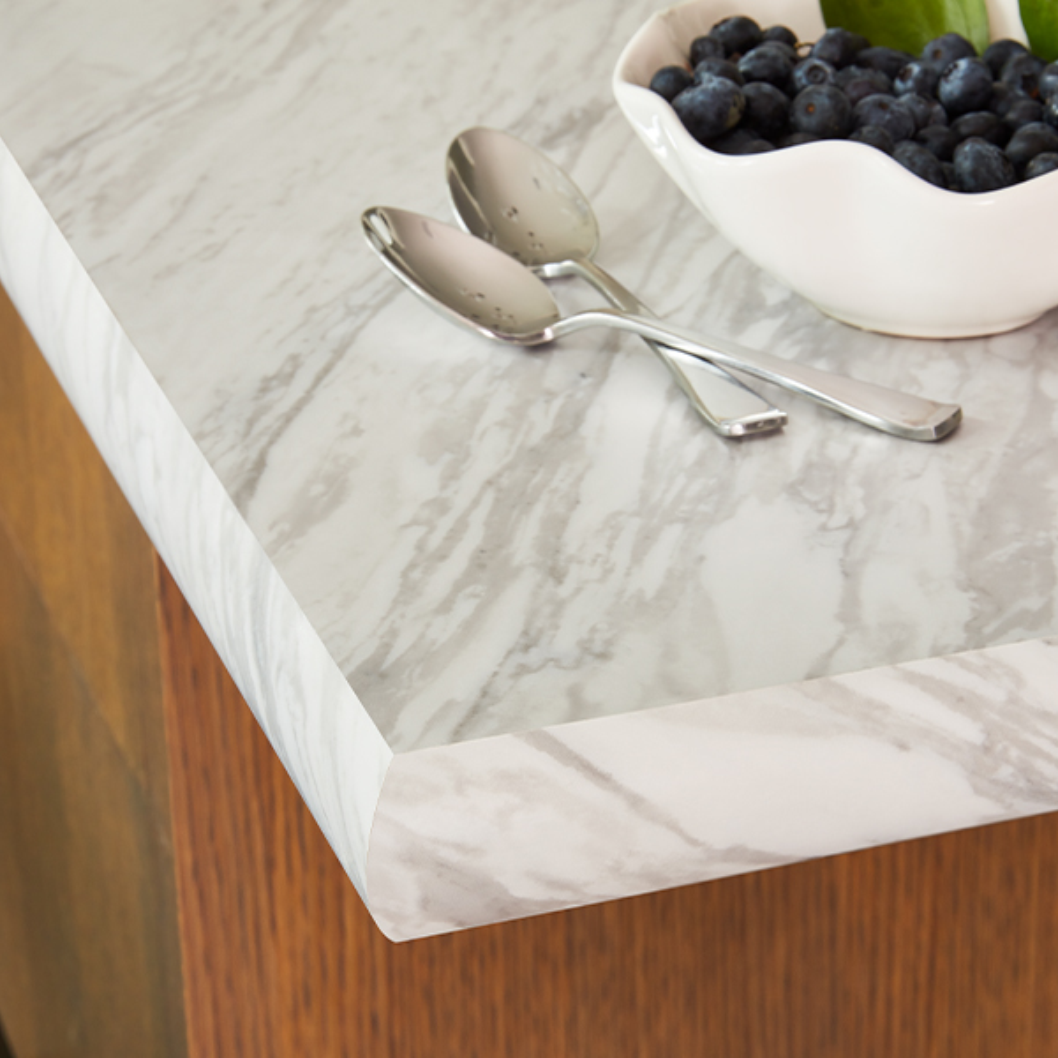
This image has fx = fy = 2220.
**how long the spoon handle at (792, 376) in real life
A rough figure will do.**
4 in.

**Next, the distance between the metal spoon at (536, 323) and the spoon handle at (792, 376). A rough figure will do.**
3 in.

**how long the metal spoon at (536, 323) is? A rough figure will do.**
7 in.

